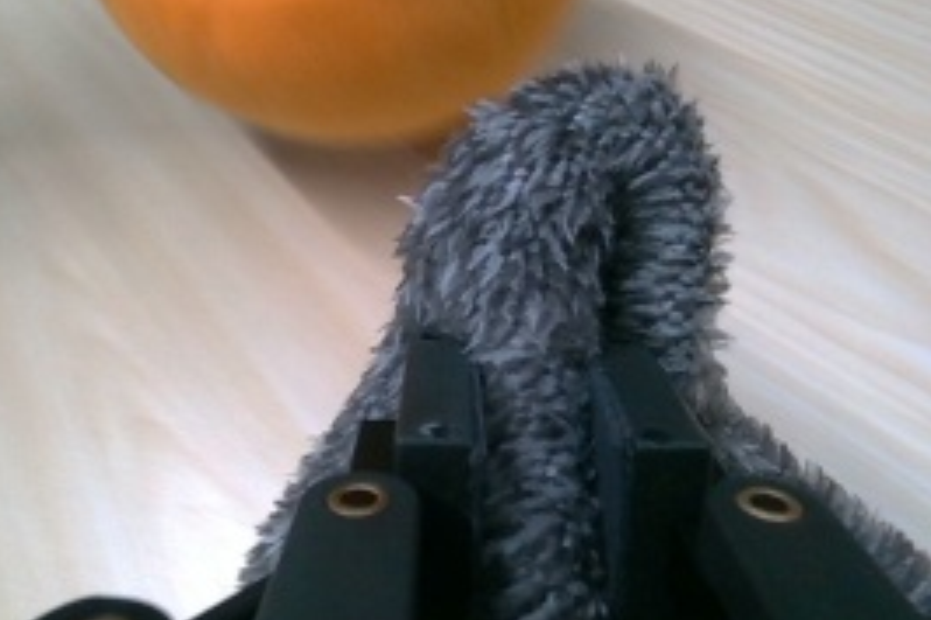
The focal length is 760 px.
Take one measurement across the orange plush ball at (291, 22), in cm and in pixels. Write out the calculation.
Physical size ≈ 11.8 cm
Edge pixels: (120, 22), (558, 22)
Apparent size = 558 - 120 = 438 px
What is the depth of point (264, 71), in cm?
19.2
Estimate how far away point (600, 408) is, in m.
0.082
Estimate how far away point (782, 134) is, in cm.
22.4
